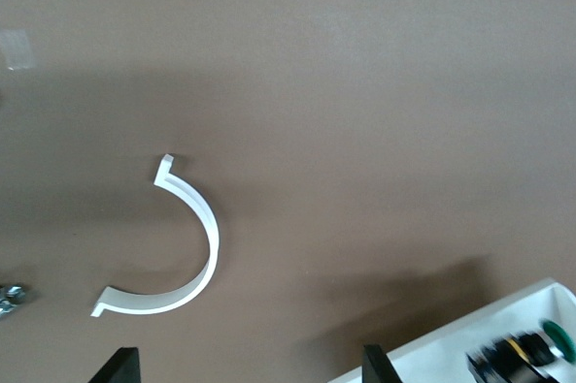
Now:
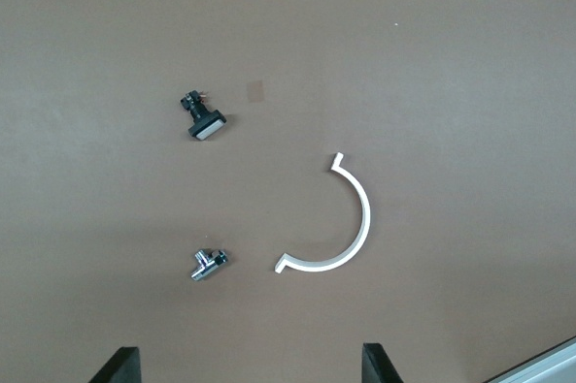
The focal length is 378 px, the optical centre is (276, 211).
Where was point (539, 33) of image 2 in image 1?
out of view
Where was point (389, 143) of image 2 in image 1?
[244, 139]
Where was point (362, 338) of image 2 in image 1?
[222, 372]
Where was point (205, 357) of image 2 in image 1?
out of view
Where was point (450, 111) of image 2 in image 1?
[336, 93]
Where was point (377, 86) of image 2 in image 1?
[222, 48]
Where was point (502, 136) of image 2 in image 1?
[408, 130]
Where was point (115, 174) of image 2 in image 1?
out of view
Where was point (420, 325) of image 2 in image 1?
[290, 355]
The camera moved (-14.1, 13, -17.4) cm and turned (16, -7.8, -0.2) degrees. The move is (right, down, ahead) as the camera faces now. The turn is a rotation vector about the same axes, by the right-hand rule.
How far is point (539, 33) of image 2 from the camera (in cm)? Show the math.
Match in image 1: out of view, so can't triangulate
Estimated depth ~ 51.0 cm
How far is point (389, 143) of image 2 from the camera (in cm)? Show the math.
Match in image 1: (244, 139)
Lens distortion: small
With the camera's turn undone = (244, 139) rotated by (-16, 7.8, 0.2) degrees = (296, 246)
Shift in y = 246 - 143 = 103 px
Pixels from centre = 246 - 211 = 35 px
Depth = (focal length * move down - pixels from centre * move ahead) / shift = (378 * 13 - 35 * (-17.4)) / 103 = (4914 - (-609)) / 103 = 5523 / 103 = 53.6 cm
